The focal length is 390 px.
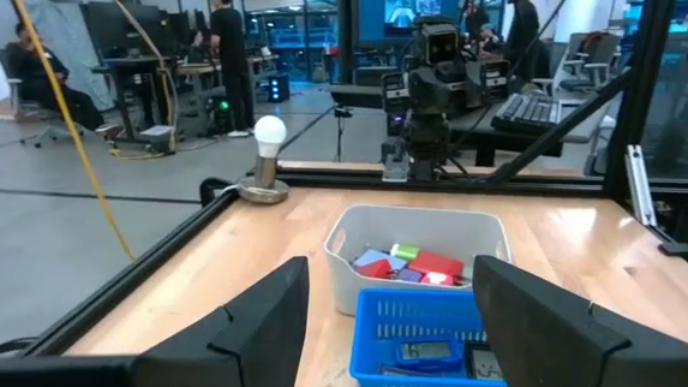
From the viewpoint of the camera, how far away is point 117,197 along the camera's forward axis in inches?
118.57

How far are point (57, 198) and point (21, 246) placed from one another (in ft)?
2.620

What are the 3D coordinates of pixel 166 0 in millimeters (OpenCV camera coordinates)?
(-2043, -2217, 4541)

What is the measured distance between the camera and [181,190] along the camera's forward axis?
3109 mm

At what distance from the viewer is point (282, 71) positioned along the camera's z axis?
16.680 feet

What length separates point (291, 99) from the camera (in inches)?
207.45

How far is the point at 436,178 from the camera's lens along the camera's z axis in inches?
31.09

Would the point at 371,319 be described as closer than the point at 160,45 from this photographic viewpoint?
Yes

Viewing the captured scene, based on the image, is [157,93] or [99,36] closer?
[99,36]

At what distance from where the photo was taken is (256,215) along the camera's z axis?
2.273 feet

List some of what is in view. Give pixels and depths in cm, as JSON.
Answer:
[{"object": "blocks", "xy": [417, 267], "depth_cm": 47.0}]

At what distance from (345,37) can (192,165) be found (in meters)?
2.944

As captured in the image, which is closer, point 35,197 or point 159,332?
point 159,332

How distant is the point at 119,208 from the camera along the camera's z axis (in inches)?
110.69

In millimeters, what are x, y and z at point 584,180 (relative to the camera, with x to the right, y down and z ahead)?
(473, -25, 749)

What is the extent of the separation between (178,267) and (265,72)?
4.937 meters

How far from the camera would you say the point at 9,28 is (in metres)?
4.687

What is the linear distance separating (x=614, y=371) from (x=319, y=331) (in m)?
0.387
